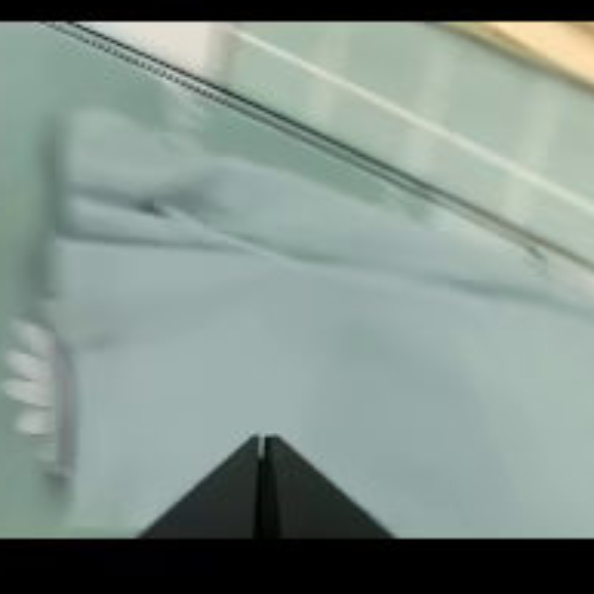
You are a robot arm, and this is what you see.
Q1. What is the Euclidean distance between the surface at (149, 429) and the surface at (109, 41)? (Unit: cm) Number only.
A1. 25.1

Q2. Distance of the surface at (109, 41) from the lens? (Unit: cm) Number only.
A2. 45.0

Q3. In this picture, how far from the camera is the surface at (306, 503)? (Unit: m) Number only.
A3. 0.147

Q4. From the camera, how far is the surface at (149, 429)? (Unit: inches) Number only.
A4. 18.0

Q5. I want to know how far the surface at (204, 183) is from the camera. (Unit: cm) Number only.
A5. 45.9

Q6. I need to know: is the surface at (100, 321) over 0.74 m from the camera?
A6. No.

